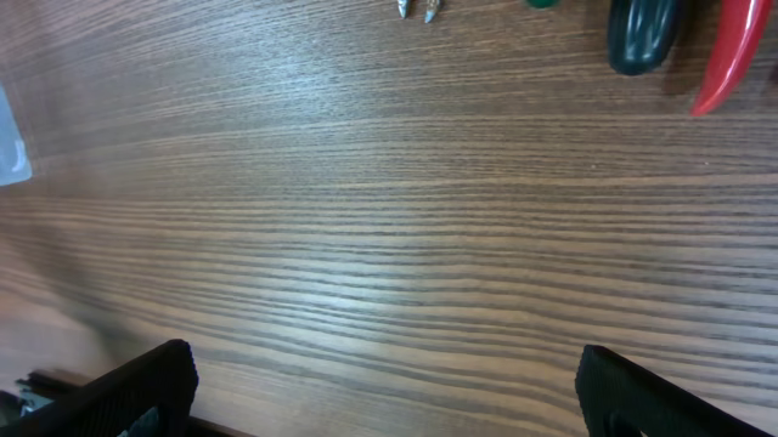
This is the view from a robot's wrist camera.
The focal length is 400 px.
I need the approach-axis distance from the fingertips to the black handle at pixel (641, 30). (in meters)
0.083 m
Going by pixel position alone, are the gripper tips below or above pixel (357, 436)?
Above
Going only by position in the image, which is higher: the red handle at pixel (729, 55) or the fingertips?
The red handle at pixel (729, 55)
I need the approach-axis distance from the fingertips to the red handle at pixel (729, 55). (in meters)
0.073 m
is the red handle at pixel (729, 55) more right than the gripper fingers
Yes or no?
Yes
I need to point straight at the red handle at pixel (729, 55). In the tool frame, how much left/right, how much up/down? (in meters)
Right 0.117 m, up 0.066 m
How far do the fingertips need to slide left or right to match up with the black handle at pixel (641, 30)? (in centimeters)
Right 9.1 cm
